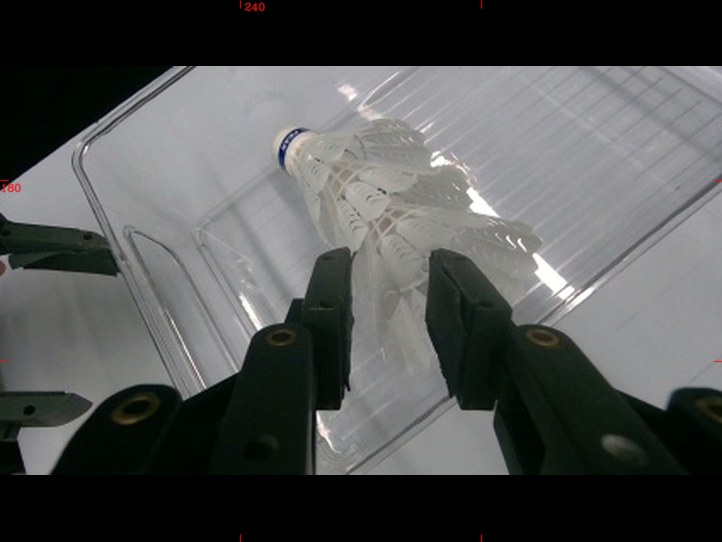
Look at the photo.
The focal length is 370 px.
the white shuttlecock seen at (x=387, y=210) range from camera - 0.124 m
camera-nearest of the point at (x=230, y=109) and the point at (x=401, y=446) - the point at (x=401, y=446)
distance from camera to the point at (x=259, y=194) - 0.215 m
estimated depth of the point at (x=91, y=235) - 0.160 m
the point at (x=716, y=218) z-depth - 0.162 m
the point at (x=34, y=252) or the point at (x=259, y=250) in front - the point at (x=34, y=252)
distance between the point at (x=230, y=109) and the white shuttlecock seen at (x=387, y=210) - 0.173 m
